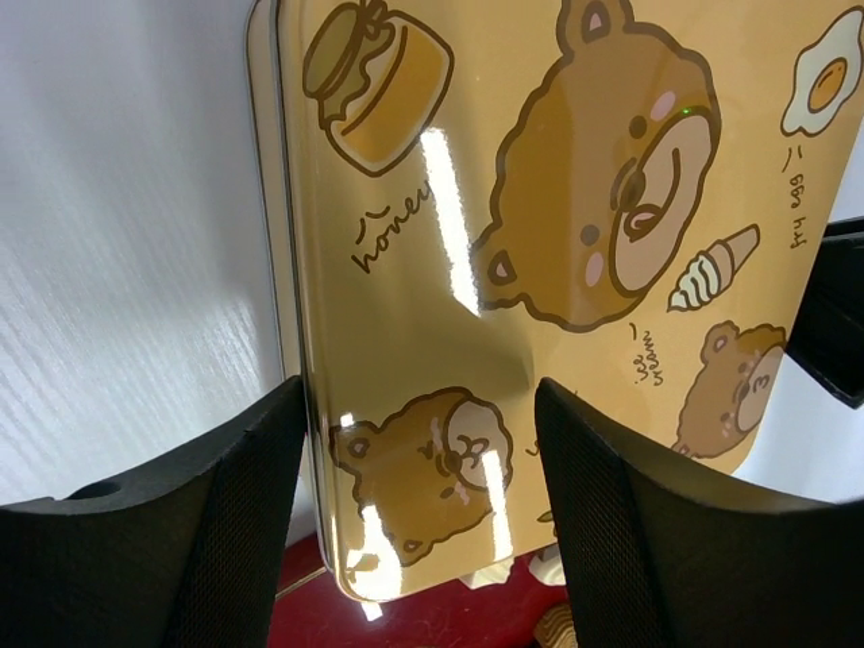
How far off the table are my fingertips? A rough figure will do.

The tips are 57 millimetres up.

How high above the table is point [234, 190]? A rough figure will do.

Its height is 0 millimetres.

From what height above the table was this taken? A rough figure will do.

It's 174 millimetres up.

